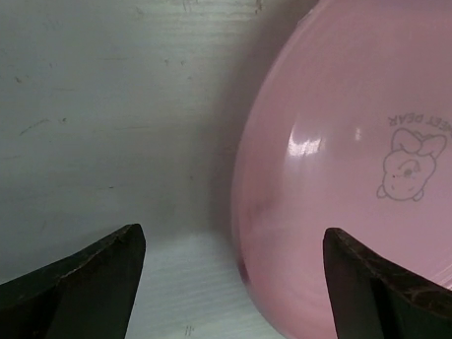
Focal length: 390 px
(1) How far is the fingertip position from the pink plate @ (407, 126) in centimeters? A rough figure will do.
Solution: 10cm
